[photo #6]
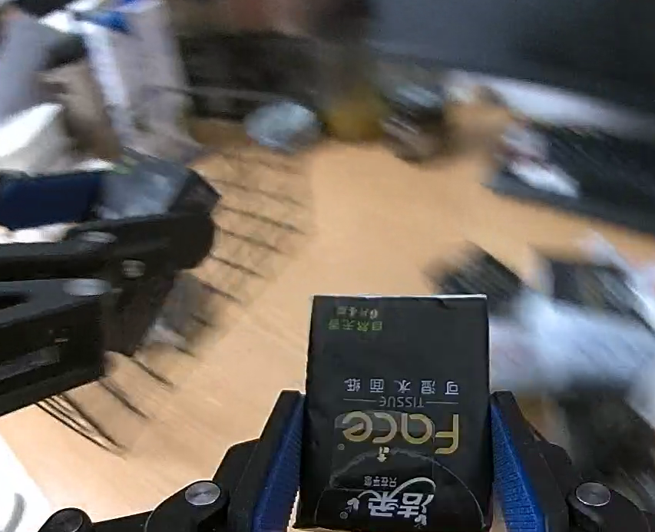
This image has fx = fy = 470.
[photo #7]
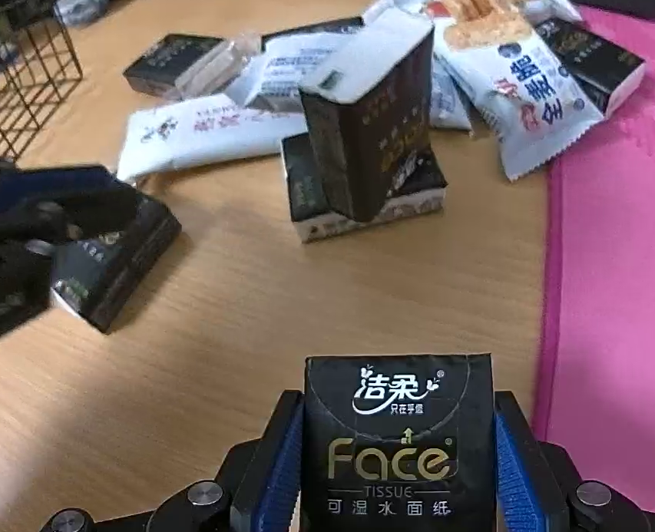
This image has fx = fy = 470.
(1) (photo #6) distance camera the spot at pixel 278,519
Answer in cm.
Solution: I'd say 8.4 centimeters.
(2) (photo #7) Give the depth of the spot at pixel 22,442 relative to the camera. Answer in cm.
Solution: Close to 17.5 centimeters.
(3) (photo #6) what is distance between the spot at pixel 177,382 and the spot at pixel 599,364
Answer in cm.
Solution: 27.5 centimeters
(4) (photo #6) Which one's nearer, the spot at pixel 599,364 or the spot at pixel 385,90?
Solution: The closer one is the spot at pixel 599,364.
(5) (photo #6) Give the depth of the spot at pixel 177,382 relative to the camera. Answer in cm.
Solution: 31.8 centimeters, roughly.
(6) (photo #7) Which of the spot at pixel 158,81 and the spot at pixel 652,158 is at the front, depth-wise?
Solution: The spot at pixel 652,158 is closer.
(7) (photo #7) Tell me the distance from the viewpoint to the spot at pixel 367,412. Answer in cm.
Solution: Roughly 10.6 centimeters from the viewpoint.
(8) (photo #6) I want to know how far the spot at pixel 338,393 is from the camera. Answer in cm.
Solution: The camera is 11.3 centimeters from the spot at pixel 338,393.
